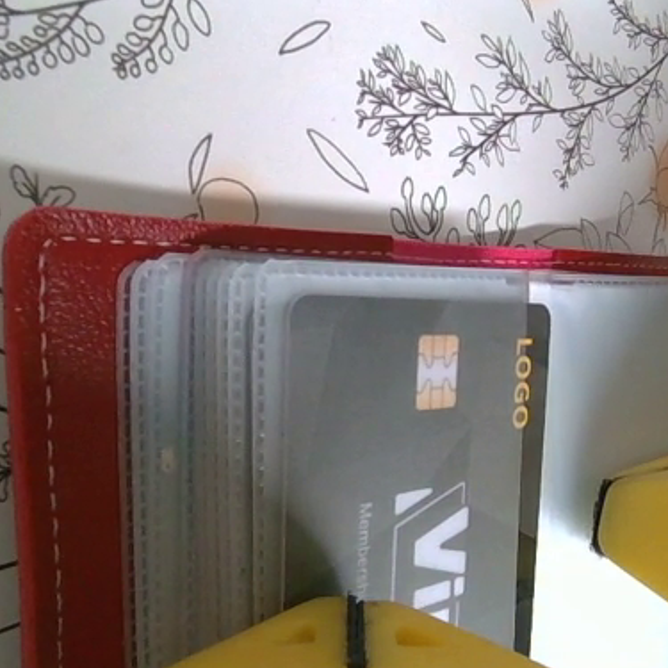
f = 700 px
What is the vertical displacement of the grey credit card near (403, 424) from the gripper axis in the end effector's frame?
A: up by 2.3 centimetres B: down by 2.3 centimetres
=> A: up by 2.3 centimetres
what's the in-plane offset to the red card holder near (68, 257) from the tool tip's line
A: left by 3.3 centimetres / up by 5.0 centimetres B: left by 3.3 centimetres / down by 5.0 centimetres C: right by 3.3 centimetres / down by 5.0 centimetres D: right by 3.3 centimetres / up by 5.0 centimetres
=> A: left by 3.3 centimetres / up by 5.0 centimetres
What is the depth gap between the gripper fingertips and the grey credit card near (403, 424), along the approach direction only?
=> 1.7 centimetres
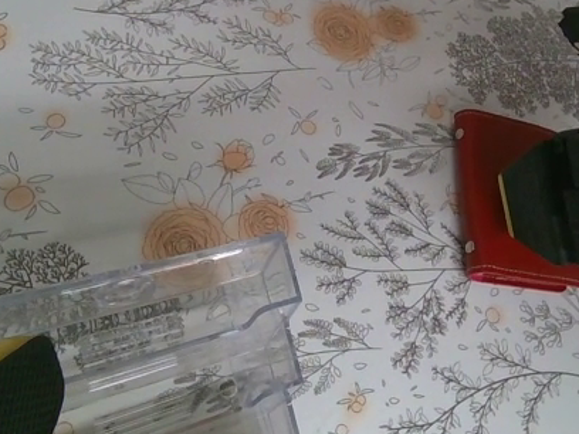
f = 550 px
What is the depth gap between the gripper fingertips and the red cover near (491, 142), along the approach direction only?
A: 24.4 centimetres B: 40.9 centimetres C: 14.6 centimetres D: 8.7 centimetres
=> A: 24.4 centimetres
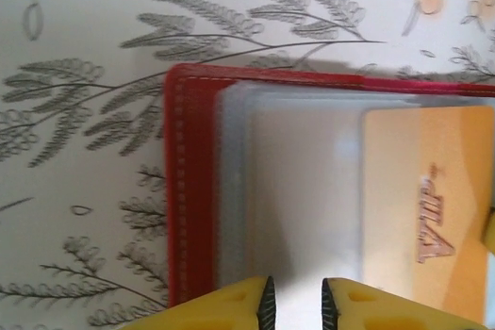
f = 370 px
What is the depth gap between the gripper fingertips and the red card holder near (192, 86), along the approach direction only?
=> 2.2 centimetres
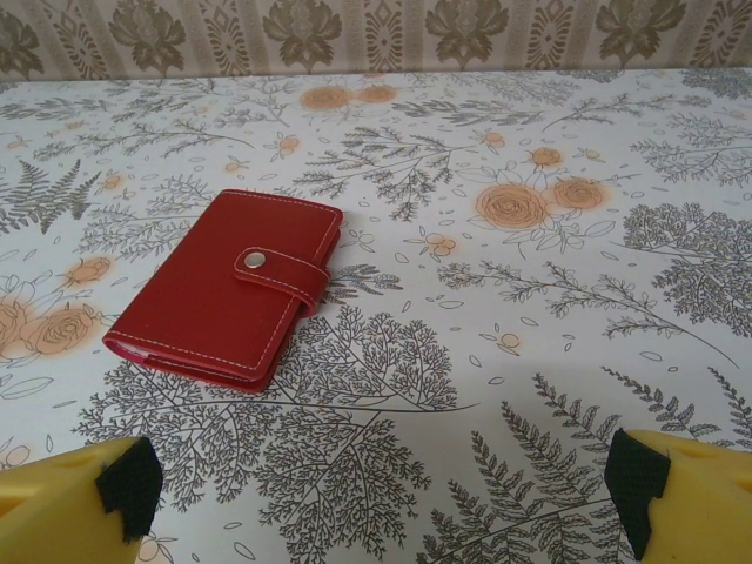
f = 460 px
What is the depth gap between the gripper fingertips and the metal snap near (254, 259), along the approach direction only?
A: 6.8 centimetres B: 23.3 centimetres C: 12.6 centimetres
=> C: 12.6 centimetres
